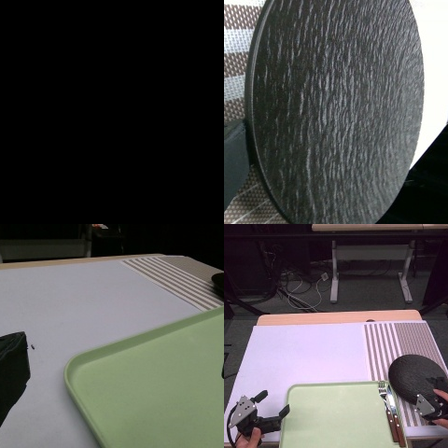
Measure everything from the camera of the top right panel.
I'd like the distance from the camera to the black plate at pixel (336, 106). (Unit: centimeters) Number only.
14.5
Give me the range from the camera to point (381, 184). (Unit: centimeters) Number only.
18.8
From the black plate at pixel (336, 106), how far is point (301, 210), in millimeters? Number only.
70
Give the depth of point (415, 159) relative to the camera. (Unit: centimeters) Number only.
30.0
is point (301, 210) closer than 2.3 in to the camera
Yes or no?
no
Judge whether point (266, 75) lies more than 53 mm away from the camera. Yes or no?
yes
